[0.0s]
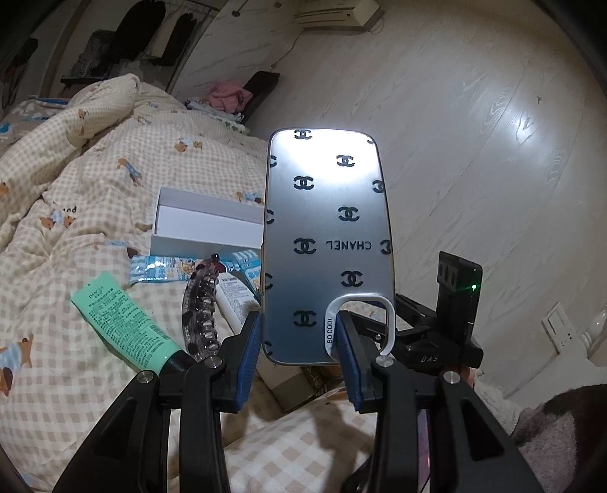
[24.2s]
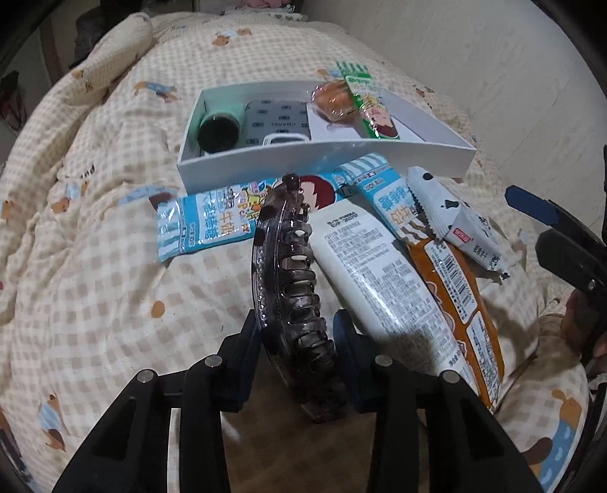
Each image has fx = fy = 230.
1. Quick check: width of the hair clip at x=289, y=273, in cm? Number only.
3.0
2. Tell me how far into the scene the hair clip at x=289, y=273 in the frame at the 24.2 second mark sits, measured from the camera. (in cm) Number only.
10.4
